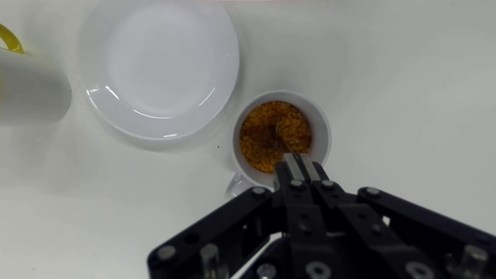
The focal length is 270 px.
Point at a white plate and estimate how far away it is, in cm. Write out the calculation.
Position in the image: (159, 65)
Edge pixels: (79, 75), (238, 75)
Apparent span = 238 - 79 = 159 px
Actual span ≈ 18.9 cm
Distance from the camera = focal length · actual span / apparent span = 270 · 18.9 / 159 = 32.1 cm
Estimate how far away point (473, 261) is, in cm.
8.3
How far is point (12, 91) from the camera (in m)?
0.246
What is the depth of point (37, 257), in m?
0.340
